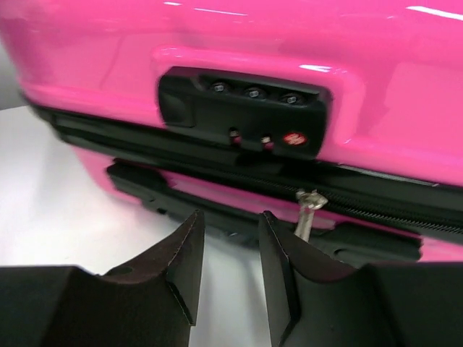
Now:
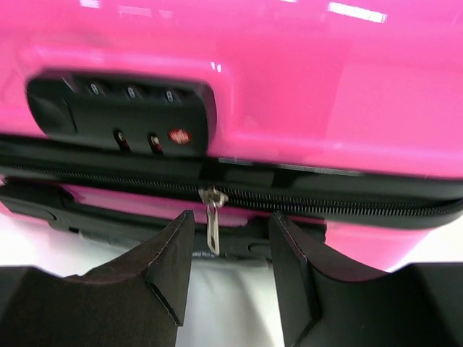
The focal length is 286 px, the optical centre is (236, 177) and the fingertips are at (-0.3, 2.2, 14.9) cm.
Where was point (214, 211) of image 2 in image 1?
[308, 212]
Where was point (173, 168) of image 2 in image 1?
[277, 168]
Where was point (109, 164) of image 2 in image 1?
[214, 157]
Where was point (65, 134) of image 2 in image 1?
[183, 127]
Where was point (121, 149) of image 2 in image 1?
[231, 145]
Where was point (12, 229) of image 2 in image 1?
[108, 204]
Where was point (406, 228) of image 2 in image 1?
out of view
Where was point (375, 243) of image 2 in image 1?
out of view
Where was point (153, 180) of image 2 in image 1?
[253, 176]
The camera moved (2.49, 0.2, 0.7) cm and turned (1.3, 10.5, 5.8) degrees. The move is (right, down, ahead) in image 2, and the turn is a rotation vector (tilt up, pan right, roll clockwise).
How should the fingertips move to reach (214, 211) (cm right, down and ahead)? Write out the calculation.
In image 1: (308, 212)
Lens distortion: small
Without the rotation = (308, 212) rotated by (-1.3, -10.5, -5.8) degrees = (258, 213)
Parallax in x = 258 − 214 = 44 px
Pixels from centre = 258 − 236 = 22 px
Depth = (focal length × move right − pixels from centre × move ahead) ÷ parallax = (286 × 2.49 − 22 × 0.7) ÷ 44 = (712.14 − 15.4) ÷ 44 = 696.74 ÷ 44 = 15.8 cm
Right of the camera = (x − centre x) × depth ÷ focal length = (214 − 236) × 15.8 ÷ 286 = -1.2 cm
Down from the camera = (y − centre y) × depth ÷ focal length = (211 − 177) × 15.8 ÷ 286 = 1.9 cm
From the fingertips = (right, down, depth) − fingertips = (-1.2, 1.9, 15.8) − (-0.3, 2.2, 14.9) = (-0.9, -0.3, 0.9) cm
Between the fingers? maybe
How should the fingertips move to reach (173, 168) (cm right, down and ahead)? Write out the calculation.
In image 1: (277, 168)
Lens distortion: small
Without the rotation = (277, 168) rotated by (-1.3, -10.5, -5.8) degrees = (224, 173)
Parallax in x = 224 − 173 = 51 px
Pixels from centre = 224 − 236 = -12 px
Depth = (focal length × move right − pixels from centre × move ahead) ÷ parallax = (286 × 2.49 − (-12) × 0.7) ÷ 51 = (712.14 − (-8.4)) ÷ 51 = 720.54 ÷ 51 = 14.1 cm
Right of the camera = (x − centre x) × depth ÷ focal length = (173 − 236) × 14.1 ÷ 286 = -3.1 cm
Down from the camera = (y − centre y) × depth ÷ focal length = (168 − 177) × 14.1 ÷ 286 = -0.4 cm
From the fingertips = (right, down, depth) − fingertips = (-3.1, -0.4, 14.1) − (-0.3, 2.2, 14.9) = (-2.8, -2.6, -0.8) cm
Between the fingers? no
